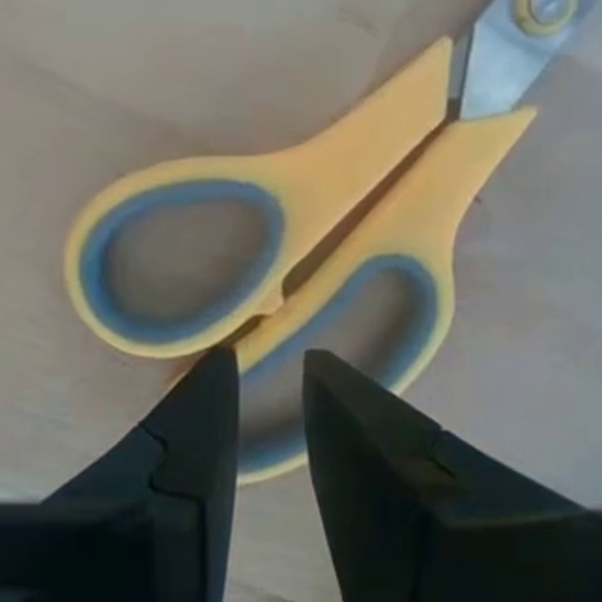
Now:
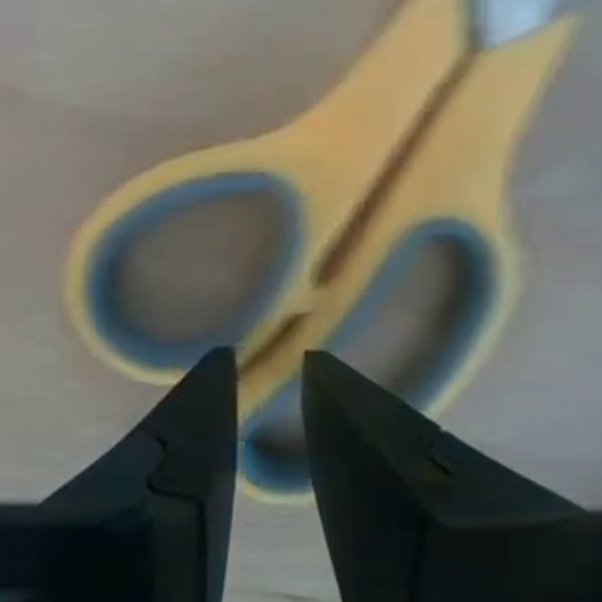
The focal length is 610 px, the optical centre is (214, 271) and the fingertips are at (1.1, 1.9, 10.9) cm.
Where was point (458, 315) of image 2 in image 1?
[400, 337]
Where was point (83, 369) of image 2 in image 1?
[64, 331]
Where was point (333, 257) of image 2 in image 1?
[302, 271]
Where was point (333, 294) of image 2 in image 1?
[295, 304]
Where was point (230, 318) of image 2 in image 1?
[204, 309]
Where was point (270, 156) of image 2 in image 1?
[263, 173]
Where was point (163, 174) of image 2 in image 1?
[169, 171]
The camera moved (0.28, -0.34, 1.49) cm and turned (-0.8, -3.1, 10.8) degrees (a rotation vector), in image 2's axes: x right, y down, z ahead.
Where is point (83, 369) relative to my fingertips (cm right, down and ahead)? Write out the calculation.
Match in image 1: (64, 331)
Lens distortion: small
Without the rotation = (64, 331) rotated by (0.8, 3.1, -10.8) degrees = (111, 345)
Disparity in x = 111 - 83 = 28 px
Pixels from centre = 111 - 214 = -103 px
Depth = (focal length * move right - pixels from centre * move ahead) / disparity = (610 * 0.28 - (-103) * 1.49) / 28 = (170.8 - (-153.47)) / 28 = 324.27 / 28 = 11.6 cm
Right of the camera = (x - centre x) * depth / focal length = (83 - 214) * 11.6 / 610 = -2.5 cm
Down from the camera = (y - centre y) * depth / focal length = (369 - 271) * 11.6 / 610 = 1.9 cm
From the fingertips = (right, down, depth) - fingertips = (-2.5, 1.9, 11.6) - (1.1, 1.9, 10.9) = (-3.6, 0.0, 0.7) cm
If I closed now, would that point be between the fingertips? maybe
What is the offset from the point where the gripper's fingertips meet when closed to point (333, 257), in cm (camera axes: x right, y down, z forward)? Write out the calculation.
Match in image 1: (302, 271)
Lens distortion: small
Without the rotation = (302, 271) rotated by (0.8, 3.1, -10.8) degrees = (333, 243)
Disparity in y = 243 - 257 = -14 px
Pixels from centre = 243 - 271 = -28 px
Depth = (focal length * move down - pixels from centre * move ahead) / disparity = (610 * (-0.34) - (-28) * 1.49) / (-14) = (-207.4 - (-41.72)) / (-14) = -165.68 / (-14) = 11.8 cm
Right of the camera = (x - centre x) * depth / focal length = (333 - 214) * 11.8 / 610 = 2.3 cm
Down from the camera = (y - centre y) * depth / focal length = (257 - 271) * 11.8 / 610 = -0.3 cm
From the fingertips = (right, down, depth) - fingertips = (2.3, -0.3, 11.8) - (1.1, 1.9, 10.9) = (1.2, -2.2, 0.9) cm
If I closed now, would that point be between the fingertips? no
